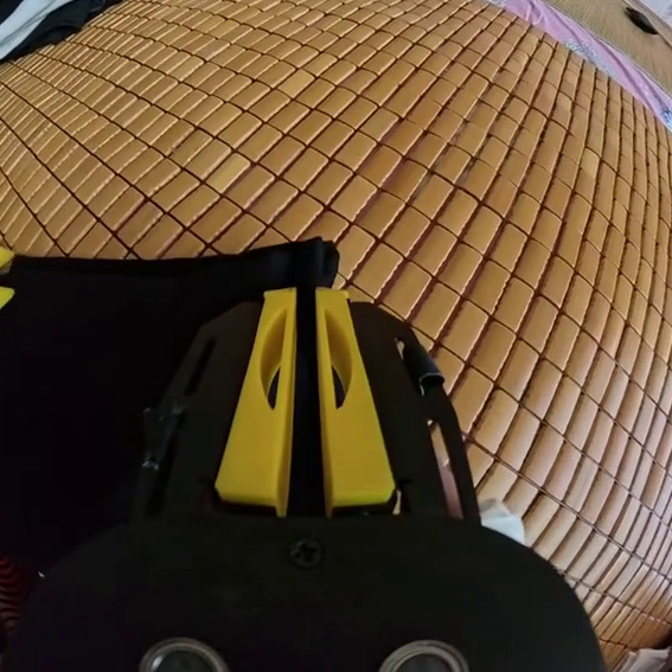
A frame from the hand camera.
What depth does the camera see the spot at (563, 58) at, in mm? It's roughly 283 mm from the lens.
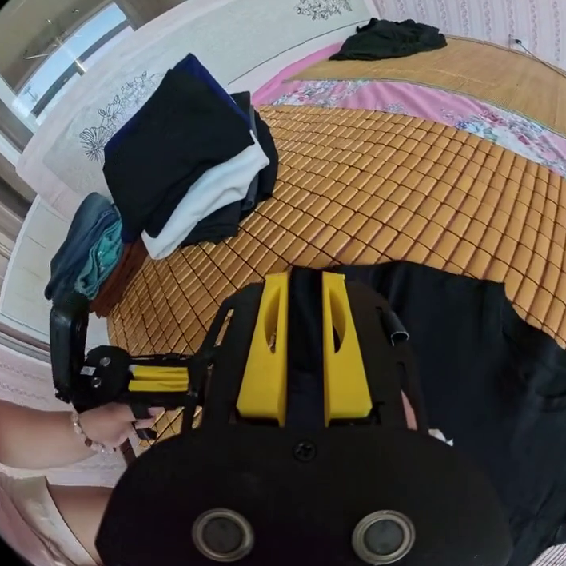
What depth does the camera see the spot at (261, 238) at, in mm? It's roughly 344 mm from the lens.
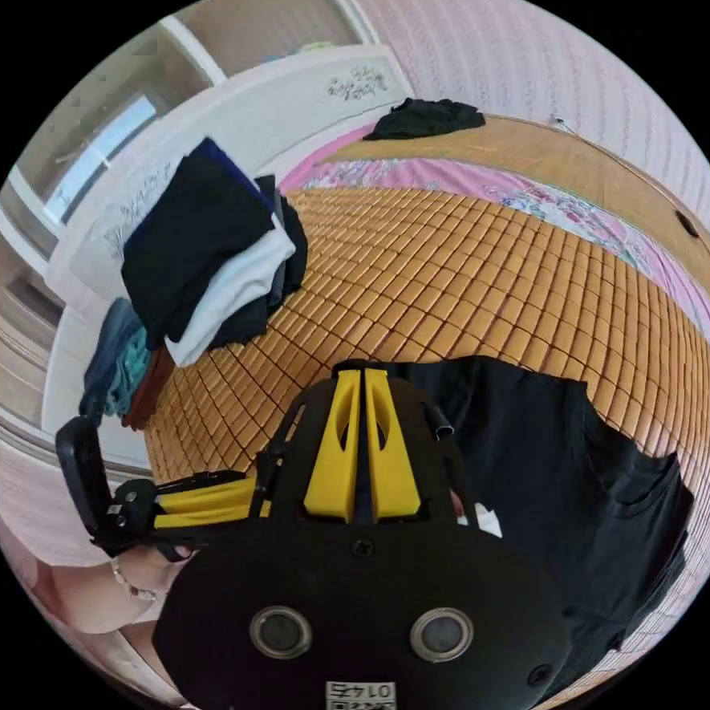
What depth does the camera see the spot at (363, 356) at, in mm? It's roughly 253 mm from the lens.
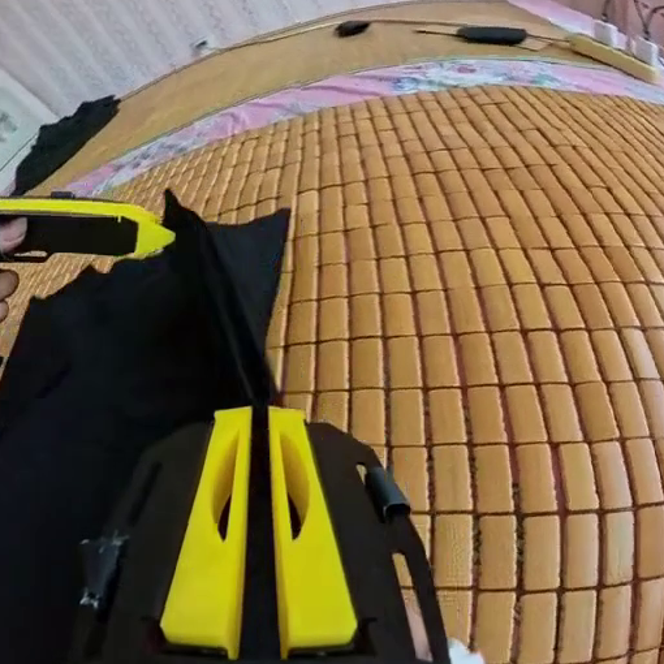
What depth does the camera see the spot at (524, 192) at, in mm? It's roughly 304 mm from the lens.
